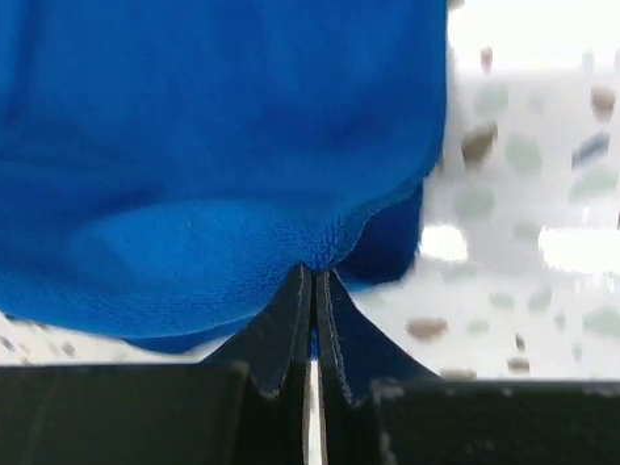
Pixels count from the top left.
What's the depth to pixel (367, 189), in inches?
8.7 inches.
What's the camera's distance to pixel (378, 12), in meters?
0.227 meters.
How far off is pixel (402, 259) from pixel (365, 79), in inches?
3.4 inches.
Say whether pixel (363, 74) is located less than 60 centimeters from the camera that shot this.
Yes.
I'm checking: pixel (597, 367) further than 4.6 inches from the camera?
Yes.
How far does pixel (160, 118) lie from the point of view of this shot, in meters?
0.273 meters.
